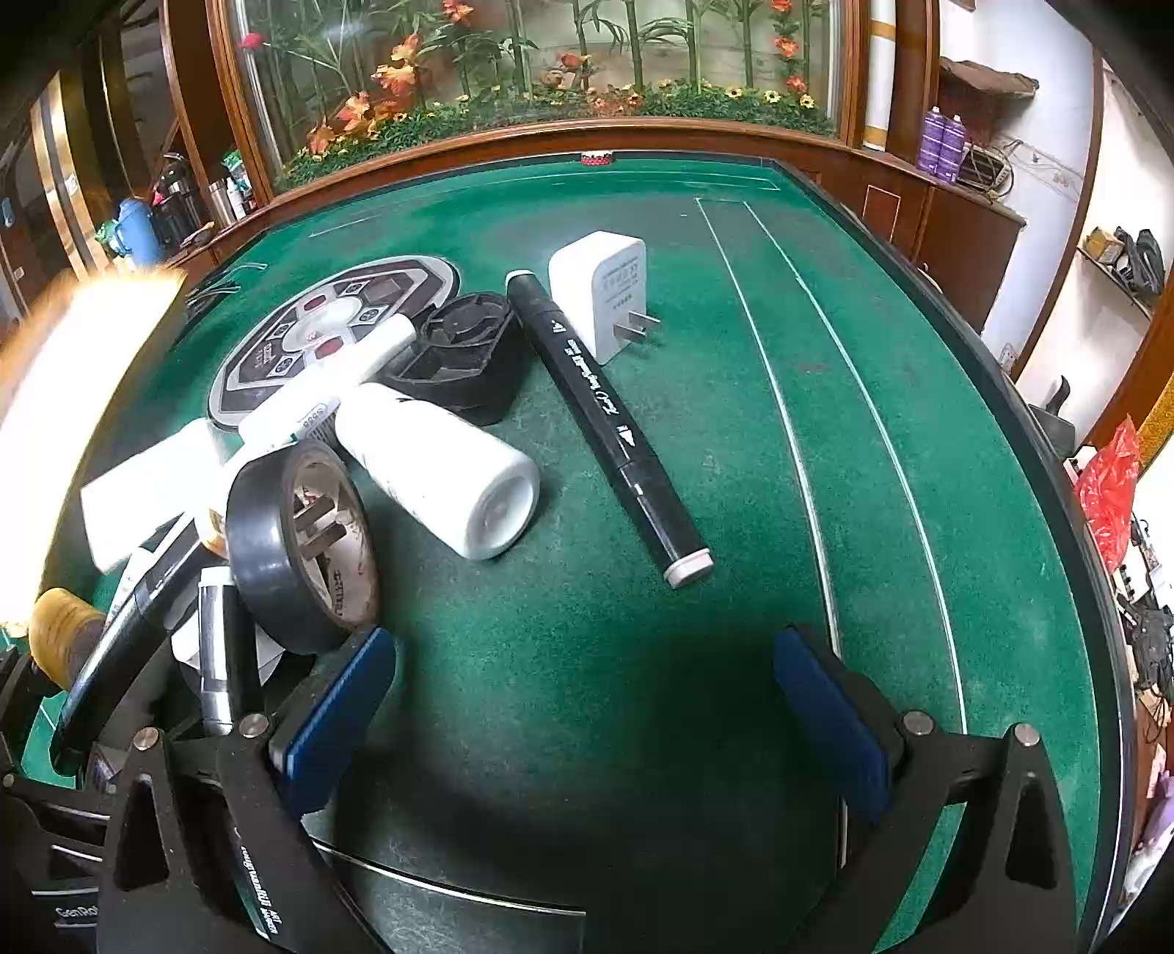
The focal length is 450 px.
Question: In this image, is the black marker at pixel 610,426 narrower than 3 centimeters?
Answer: Yep.

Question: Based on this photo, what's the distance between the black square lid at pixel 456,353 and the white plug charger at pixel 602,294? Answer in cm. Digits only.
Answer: 6.1

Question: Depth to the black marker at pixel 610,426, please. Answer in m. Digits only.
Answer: 0.137

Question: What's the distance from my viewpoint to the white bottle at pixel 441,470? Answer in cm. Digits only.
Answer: 11.9

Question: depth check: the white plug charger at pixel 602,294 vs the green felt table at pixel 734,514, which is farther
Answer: white plug charger

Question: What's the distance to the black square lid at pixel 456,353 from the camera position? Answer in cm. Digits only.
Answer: 16.2

